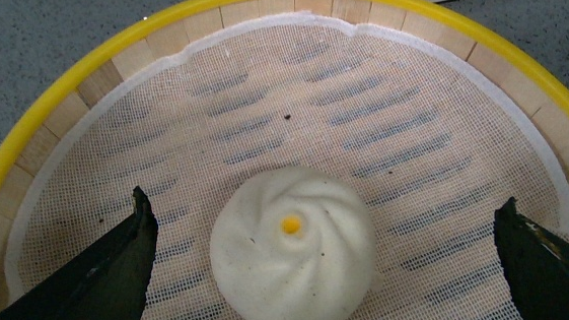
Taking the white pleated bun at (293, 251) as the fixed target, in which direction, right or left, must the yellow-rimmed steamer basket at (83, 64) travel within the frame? right
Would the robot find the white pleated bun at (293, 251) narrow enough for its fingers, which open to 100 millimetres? yes
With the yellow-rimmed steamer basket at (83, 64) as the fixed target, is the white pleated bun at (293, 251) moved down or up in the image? up
